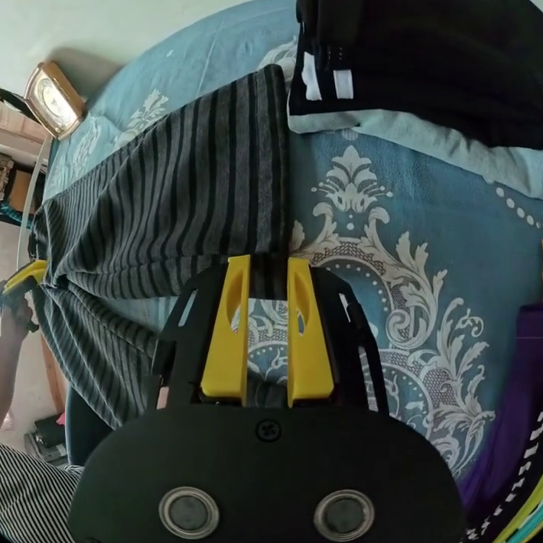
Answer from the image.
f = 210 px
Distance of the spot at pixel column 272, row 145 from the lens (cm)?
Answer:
18.5 cm.
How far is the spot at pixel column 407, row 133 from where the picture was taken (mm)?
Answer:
129 mm.
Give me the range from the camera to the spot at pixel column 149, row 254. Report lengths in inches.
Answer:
9.1 in.
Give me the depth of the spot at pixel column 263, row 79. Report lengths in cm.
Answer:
18.5 cm.
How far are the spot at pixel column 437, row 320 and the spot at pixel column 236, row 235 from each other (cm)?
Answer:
18.8 cm.
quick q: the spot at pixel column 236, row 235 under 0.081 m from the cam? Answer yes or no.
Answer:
No.
